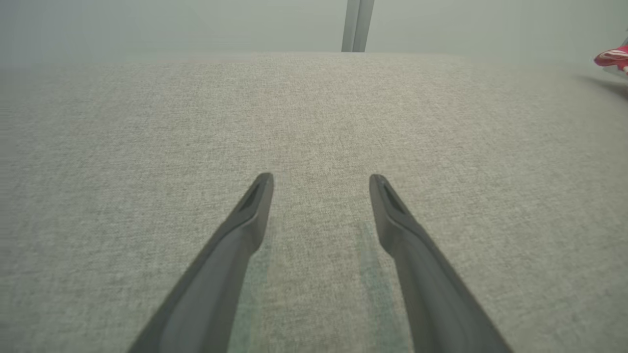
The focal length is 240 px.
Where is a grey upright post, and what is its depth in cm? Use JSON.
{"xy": [357, 24], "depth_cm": 60.2}
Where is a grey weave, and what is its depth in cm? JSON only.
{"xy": [314, 113], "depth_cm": 18.8}
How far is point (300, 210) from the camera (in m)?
0.12
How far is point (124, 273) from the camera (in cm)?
9.8
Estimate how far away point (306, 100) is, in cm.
20.2
